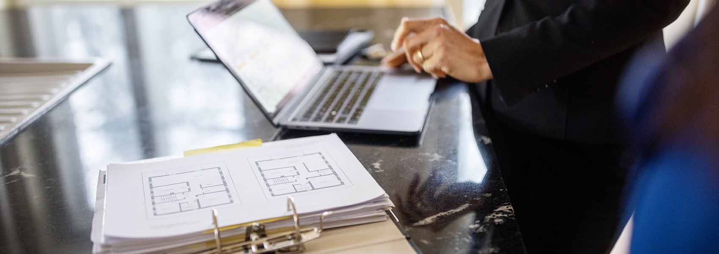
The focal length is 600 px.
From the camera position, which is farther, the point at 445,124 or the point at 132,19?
the point at 132,19

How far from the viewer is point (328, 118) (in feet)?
3.41

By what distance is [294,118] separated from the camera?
40.5 inches

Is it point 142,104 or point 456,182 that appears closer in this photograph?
point 456,182

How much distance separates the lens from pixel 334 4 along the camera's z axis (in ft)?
8.34

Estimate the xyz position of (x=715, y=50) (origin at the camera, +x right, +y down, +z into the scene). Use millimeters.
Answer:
(406, -88, 683)

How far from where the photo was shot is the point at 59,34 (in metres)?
1.83

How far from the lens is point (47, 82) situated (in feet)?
4.30

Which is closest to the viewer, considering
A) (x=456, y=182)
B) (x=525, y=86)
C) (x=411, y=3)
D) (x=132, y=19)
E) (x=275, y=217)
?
(x=275, y=217)

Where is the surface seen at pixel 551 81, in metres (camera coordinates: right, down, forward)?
(0.33, -0.08, 1.02)

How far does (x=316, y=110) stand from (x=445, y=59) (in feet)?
0.81

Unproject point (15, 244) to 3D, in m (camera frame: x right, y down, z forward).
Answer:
(-0.38, 0.13, 0.67)

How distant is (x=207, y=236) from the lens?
0.63 metres

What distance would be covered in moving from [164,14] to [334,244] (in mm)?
1719

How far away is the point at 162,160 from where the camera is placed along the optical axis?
0.83 metres

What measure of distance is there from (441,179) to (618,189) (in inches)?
16.3

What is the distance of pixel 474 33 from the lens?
1281 millimetres

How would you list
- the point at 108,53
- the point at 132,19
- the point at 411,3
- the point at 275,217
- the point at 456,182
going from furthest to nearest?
the point at 411,3 > the point at 132,19 > the point at 108,53 > the point at 456,182 > the point at 275,217

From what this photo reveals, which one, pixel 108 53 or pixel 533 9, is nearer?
pixel 533 9

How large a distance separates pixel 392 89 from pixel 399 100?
8 centimetres

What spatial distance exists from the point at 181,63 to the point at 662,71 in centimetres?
109

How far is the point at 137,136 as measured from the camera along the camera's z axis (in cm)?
101

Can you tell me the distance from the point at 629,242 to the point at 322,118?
1.69ft
